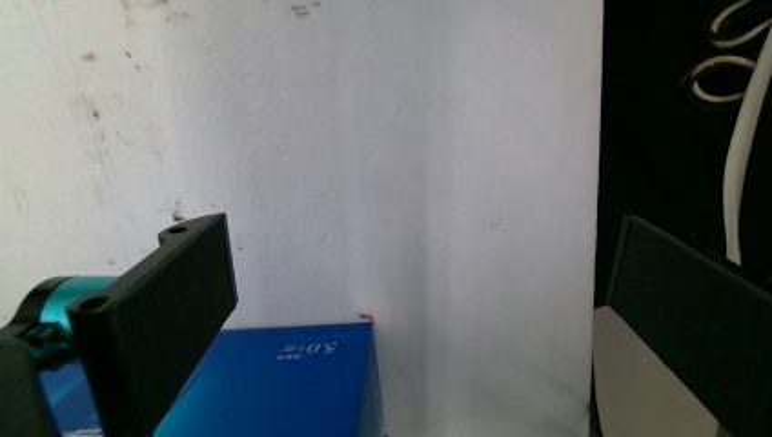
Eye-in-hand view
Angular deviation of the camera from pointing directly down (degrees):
15
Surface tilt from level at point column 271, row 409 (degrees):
88
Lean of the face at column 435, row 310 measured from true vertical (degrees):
90
